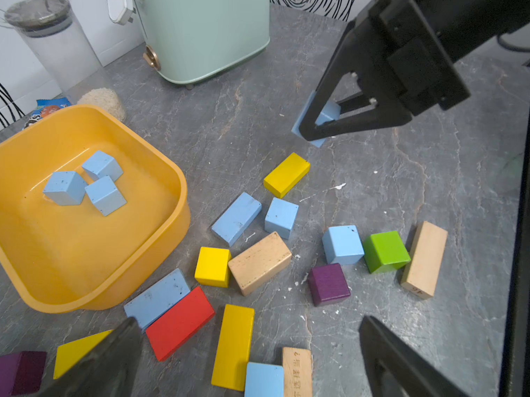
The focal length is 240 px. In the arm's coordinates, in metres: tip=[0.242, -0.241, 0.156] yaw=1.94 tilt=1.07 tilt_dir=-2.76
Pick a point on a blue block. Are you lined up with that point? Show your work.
Blue block: pixel (264, 378)
Going straight down, the gripper lands at: (255, 343)
Gap right in the picture ≈ 0.008 m
Gap up in the picture ≈ -0.023 m
Picture right, in the arm's axes = (cos(yaw), sin(yaw)) = (cos(1.94), sin(1.94)) = (-0.361, 0.933)
Picture up, in the arm's axes = (-sin(yaw), cos(yaw)) = (-0.933, -0.361)
Move = gap right × picture right + gap up × picture up = 0.008 × (-0.361, 0.933) + (-0.023) × (-0.933, -0.361) = (0.019, 0.016) m
Goal = tip + move = (0.242, -0.241) + (0.019, 0.016) = (0.261, -0.225) m
Distance to move = √(0.019² + 0.016²) = 0.025 m
Lined up (within 0.02 m)? 0.025 ≥ 0.02, so no
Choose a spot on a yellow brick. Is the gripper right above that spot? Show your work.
Yellow brick: pixel (233, 344)
Going straight down, the gripper lands at: (255, 343)
Gap right in the picture ≈ -0.019 m
Gap up in the picture ≈ -0.001 m
Picture right, in the arm's axes = (cos(yaw), sin(yaw)) = (cos(1.94), sin(1.94)) = (-0.361, 0.933)
Picture up, in the arm's axes = (-sin(yaw), cos(yaw)) = (-0.933, -0.361)
Move = gap right × picture right + gap up × picture up = -0.019 × (-0.361, 0.933) + (-0.001) × (-0.933, -0.361) = (0.008, -0.017) m
Goal = tip + move = (0.242, -0.241) + (0.008, -0.017) = (0.250, -0.258) m
Distance to move = √(0.008² + (-0.017)²) = 0.019 m
Lined up (within 0.02 m)? 0.019 < 0.02, so yes
